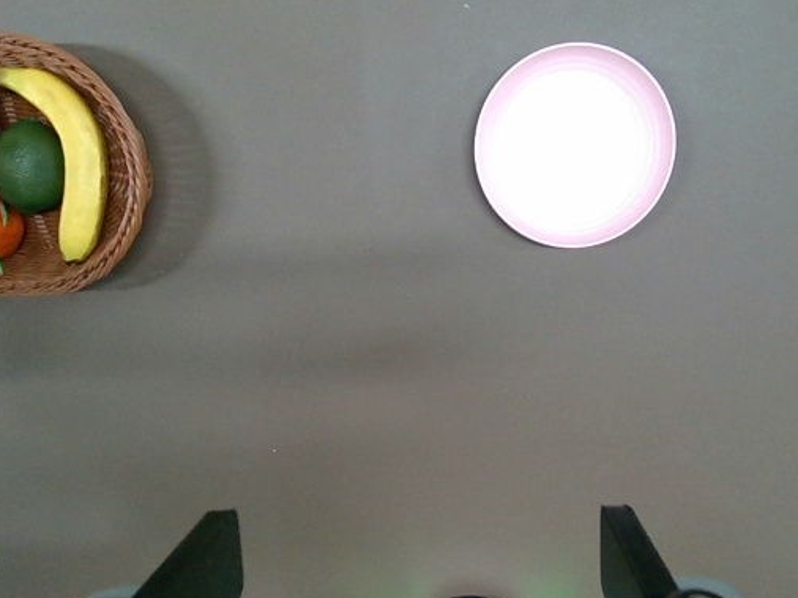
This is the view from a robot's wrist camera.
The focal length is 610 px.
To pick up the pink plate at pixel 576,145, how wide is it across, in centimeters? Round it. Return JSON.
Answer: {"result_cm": 20}
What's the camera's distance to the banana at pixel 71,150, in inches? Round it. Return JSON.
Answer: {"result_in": 23}
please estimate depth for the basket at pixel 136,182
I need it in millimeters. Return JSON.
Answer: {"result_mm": 573}
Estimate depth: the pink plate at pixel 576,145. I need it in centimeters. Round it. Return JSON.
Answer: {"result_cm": 61}
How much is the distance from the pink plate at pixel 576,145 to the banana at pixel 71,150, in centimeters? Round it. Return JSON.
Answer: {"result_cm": 49}
